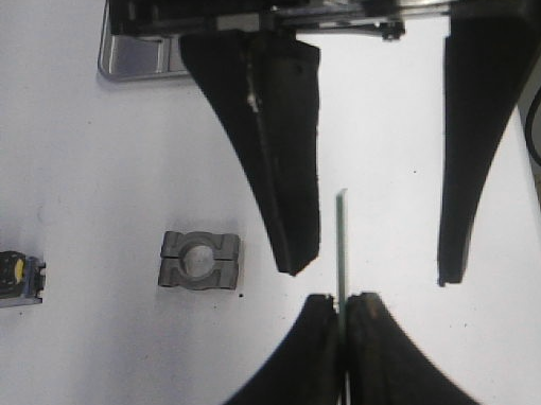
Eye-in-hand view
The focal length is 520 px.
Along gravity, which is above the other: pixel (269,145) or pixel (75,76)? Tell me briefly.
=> Pixel (269,145) is higher.
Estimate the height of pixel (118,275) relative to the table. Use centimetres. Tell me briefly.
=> It's 0.0 centimeters up.
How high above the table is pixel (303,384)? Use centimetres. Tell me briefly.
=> It's 26.5 centimeters up.
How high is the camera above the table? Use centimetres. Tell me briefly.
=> It's 35.0 centimeters up.
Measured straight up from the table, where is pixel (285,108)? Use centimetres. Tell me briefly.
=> It's 22.4 centimeters up.
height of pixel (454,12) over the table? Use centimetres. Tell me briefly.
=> Its height is 25.7 centimeters.
